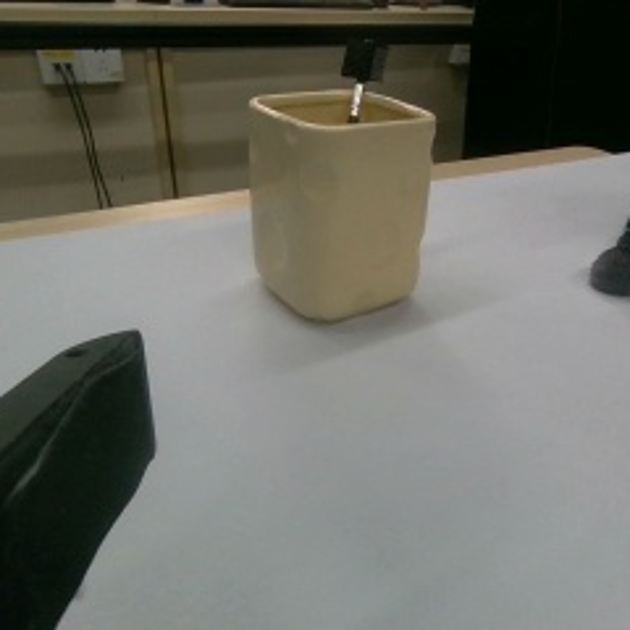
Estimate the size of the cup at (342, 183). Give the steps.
Real size ≈ 13.6 cm
Edges: (342, 90), (342, 318)
Apparent size = 318 - 90 = 228 px
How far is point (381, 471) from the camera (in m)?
0.23
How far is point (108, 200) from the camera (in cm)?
142.4
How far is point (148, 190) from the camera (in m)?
1.48
